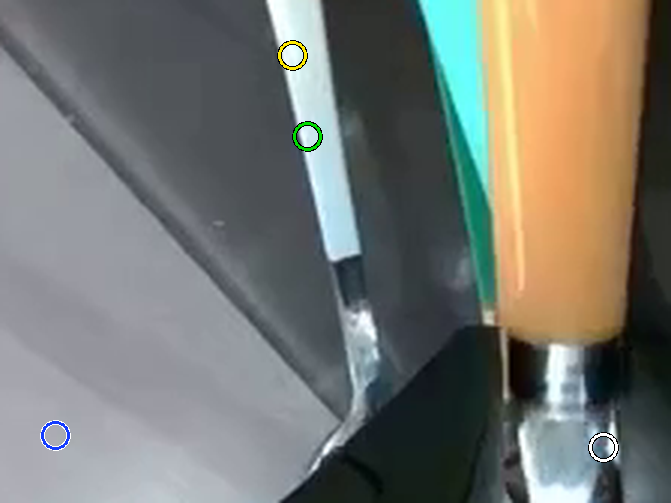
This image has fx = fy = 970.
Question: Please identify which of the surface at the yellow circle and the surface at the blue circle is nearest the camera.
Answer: surface at the yellow circle

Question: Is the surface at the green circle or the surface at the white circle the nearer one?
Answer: surface at the white circle

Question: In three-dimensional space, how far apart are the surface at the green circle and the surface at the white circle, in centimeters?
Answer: 6.6

